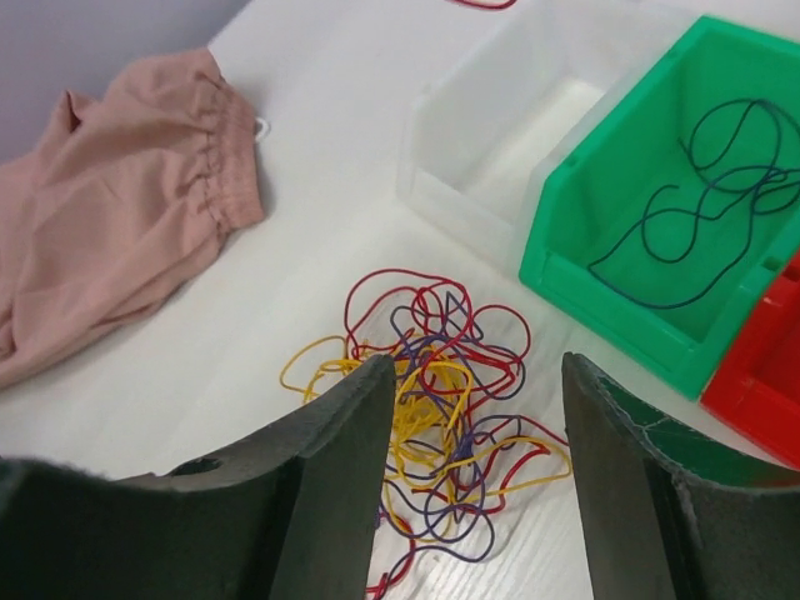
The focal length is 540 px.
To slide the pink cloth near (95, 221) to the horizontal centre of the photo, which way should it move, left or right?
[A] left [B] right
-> B
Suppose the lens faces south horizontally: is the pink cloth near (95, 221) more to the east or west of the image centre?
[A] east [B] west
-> A
